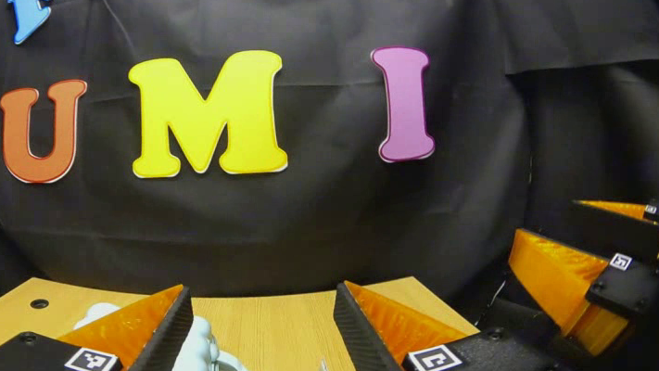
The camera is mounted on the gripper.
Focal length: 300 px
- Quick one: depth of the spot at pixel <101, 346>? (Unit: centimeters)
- Maybe 5.7 centimeters.
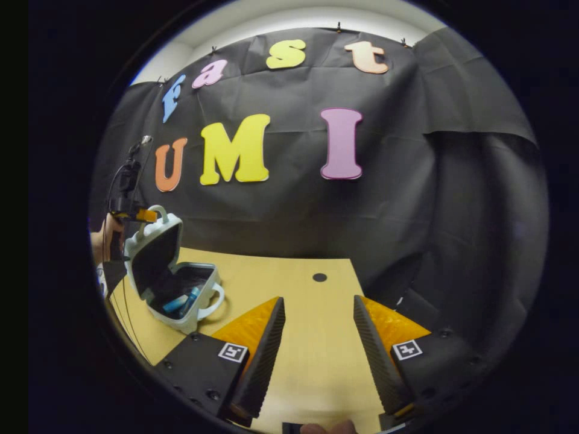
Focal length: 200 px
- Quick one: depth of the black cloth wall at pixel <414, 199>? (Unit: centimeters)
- Maybe 71.7 centimeters.
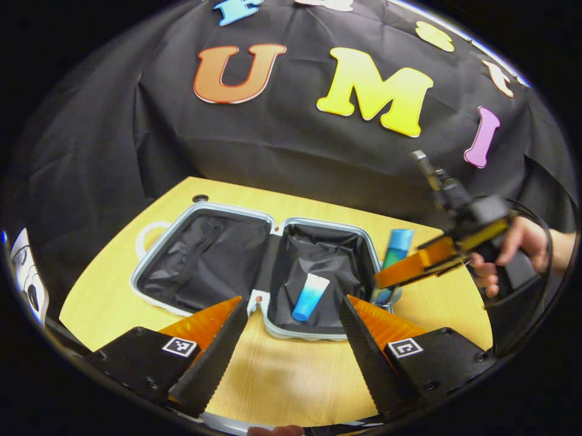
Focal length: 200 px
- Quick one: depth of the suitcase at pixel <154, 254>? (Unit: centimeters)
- Maybe 28.2 centimeters.
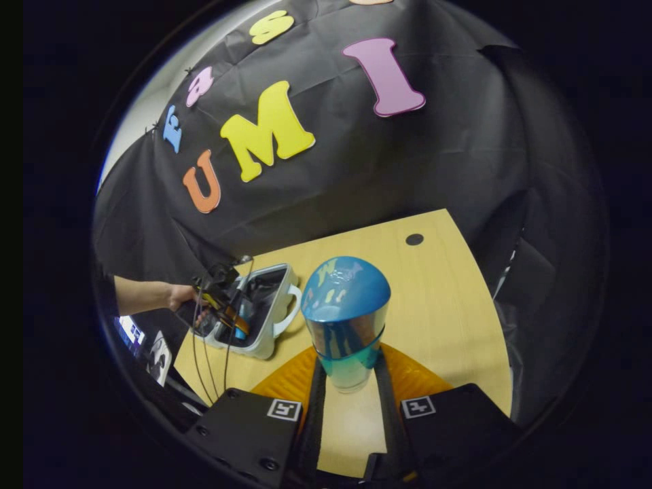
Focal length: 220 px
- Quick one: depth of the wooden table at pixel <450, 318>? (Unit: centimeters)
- Maybe 37.8 centimeters.
